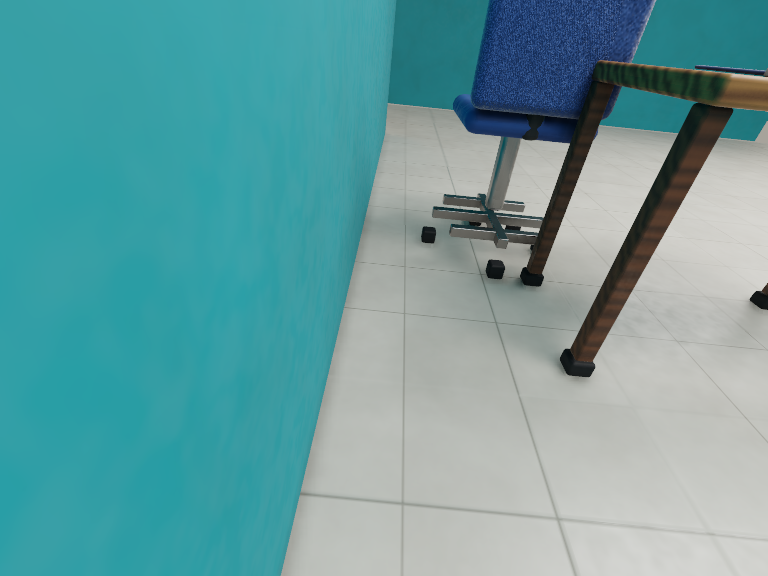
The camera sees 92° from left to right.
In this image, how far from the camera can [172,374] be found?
0.217m

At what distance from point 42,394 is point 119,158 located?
0.097 metres

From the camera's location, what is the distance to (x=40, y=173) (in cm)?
12.3

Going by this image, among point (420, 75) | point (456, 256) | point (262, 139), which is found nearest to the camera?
point (262, 139)

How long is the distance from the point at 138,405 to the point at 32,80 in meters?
0.145

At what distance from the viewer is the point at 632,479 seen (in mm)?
796

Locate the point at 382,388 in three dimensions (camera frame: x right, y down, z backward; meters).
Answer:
(-0.004, 0.257, -0.943)

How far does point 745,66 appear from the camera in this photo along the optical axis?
4645 millimetres

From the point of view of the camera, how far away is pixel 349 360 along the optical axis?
1.014 m

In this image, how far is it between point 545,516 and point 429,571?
25.6 centimetres

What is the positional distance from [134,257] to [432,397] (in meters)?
0.848

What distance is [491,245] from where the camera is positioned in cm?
168.4

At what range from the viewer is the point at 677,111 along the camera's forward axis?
4.962 metres

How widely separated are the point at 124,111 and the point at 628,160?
4.171 m

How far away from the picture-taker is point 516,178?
2.610 meters

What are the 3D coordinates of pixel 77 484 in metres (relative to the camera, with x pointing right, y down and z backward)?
(-0.127, 0.081, -0.153)

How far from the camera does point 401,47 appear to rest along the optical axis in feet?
15.494

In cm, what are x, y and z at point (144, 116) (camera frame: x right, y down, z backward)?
(-11.1, -7.9, -17.1)

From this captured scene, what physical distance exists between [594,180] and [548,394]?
92.93 inches

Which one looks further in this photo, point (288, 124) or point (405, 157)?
point (405, 157)

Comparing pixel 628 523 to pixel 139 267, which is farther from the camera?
pixel 628 523

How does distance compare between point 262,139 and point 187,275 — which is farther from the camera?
point 262,139

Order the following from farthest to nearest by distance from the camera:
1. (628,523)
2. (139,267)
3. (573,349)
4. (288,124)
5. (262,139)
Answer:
(573,349) → (628,523) → (288,124) → (262,139) → (139,267)
